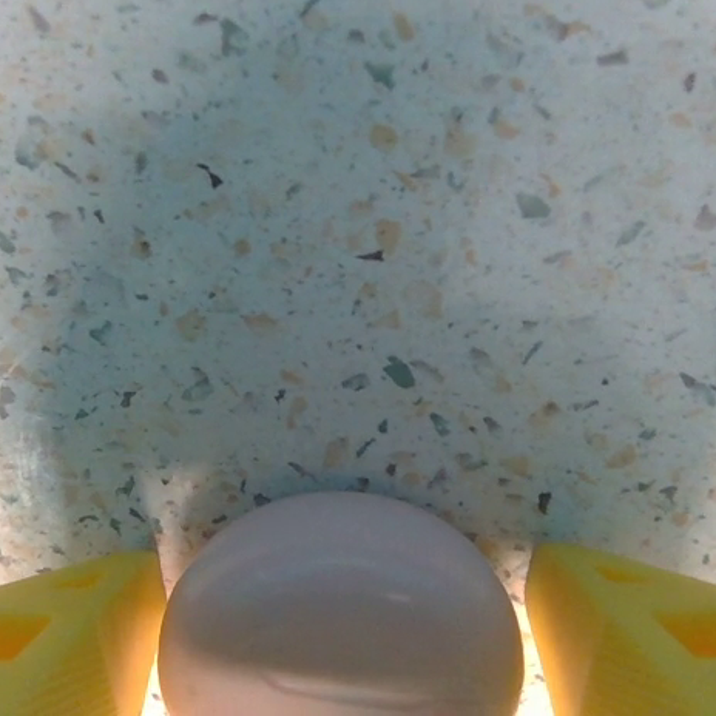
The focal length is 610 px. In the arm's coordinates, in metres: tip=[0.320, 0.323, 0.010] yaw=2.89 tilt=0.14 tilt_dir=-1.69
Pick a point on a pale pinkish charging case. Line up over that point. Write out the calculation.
Pale pinkish charging case: at (343, 618)
Going straight down, the gripper lands at: (344, 576)
Offset right in the picture ≈ -0.001 m
Offset up in the picture ≈ 0.006 m (measured parallel to the ground, though from here the point appears below the landing spot)
Picture right, in the arm's axes = (cos(yaw), sin(yaw)) = (cos(2.89), sin(2.89)) = (-0.969, 0.249)
Picture up, in the arm's axes = (-sin(yaw), cos(yaw)) = (-0.249, -0.969)
Move = offset right × picture right + offset up × picture up = -0.001 × (-0.969, 0.249) + 0.006 × (-0.249, -0.969) = (-0.001, -0.006) m
Goal = tip + move = (0.320, 0.323) + (-0.001, -0.006) = (0.319, 0.317) m
Distance to move = √((-0.001)² + (-0.006)²) = 0.006 m
Lined up to begin with (within 0.02 m)? 0.006 < 0.02, so yes
